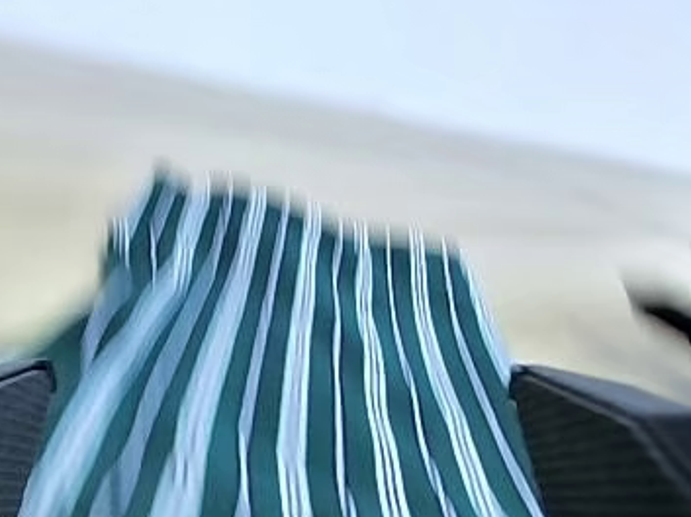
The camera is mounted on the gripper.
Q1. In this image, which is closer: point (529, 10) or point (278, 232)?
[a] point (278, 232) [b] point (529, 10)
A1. [a]

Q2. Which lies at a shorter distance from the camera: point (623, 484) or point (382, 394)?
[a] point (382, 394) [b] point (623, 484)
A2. [b]

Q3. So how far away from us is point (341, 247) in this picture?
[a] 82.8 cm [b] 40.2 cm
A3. [b]

